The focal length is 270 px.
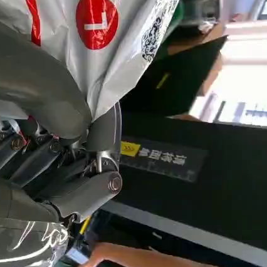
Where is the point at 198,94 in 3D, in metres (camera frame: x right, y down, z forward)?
(0.136, -0.084, 0.604)

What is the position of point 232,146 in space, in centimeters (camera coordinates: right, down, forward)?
(11.1, 1.5, 32.6)

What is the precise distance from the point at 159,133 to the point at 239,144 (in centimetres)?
10.0

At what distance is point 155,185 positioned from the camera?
32.3cm

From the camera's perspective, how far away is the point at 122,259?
2.169ft

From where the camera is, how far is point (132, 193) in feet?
1.068

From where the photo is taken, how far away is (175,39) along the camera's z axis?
94.7 centimetres

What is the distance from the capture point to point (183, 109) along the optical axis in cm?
57.9

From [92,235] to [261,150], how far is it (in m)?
0.478

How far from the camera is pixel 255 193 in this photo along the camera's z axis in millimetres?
279

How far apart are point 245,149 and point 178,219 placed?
4.29 inches

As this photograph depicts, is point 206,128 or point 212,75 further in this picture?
point 212,75

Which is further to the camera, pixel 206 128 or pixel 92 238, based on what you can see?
pixel 92 238

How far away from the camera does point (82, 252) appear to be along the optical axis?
627 millimetres

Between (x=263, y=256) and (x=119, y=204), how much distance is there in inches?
5.94

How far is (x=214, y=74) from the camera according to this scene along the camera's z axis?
70.0 centimetres
